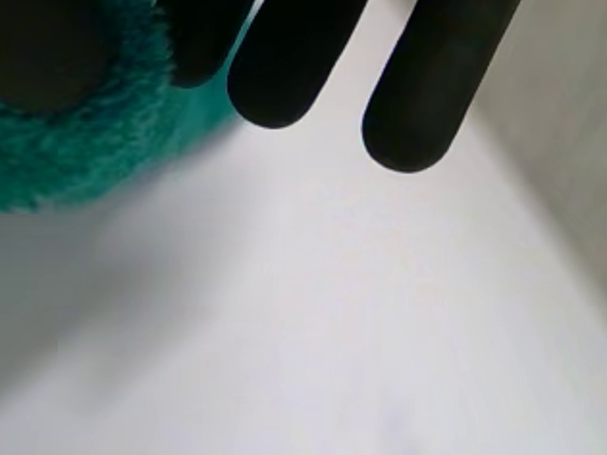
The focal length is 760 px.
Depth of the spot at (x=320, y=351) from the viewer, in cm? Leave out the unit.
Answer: 26.6
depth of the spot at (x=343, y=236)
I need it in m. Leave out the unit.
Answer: 0.321
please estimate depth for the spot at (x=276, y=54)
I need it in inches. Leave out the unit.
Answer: 5.2
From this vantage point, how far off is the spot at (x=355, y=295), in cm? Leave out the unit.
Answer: 30.4
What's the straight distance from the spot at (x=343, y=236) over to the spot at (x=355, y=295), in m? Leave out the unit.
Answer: 0.028
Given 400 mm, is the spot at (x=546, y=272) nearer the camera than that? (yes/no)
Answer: No.
